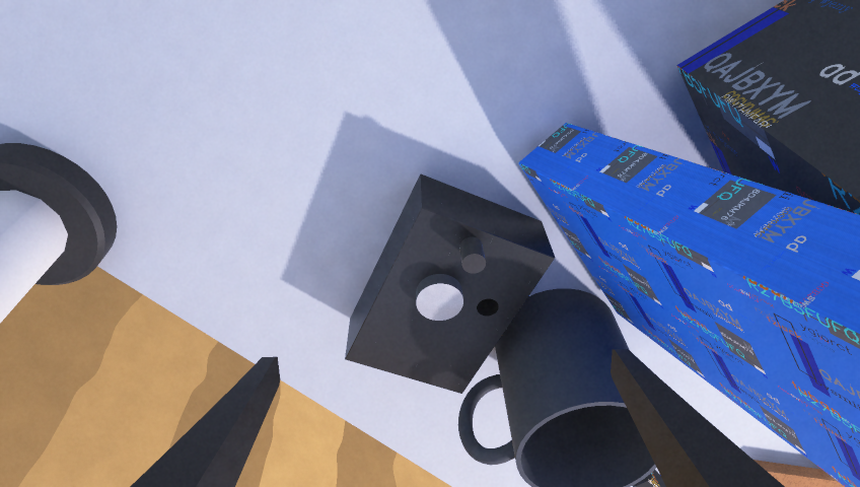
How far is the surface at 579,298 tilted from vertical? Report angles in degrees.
0°.
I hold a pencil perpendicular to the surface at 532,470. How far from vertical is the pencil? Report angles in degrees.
90°.
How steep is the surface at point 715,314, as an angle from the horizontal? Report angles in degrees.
70°.
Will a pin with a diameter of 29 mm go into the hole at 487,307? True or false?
False.
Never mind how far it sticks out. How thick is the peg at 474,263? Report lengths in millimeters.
13 mm.
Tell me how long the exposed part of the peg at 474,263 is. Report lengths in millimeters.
17 mm.
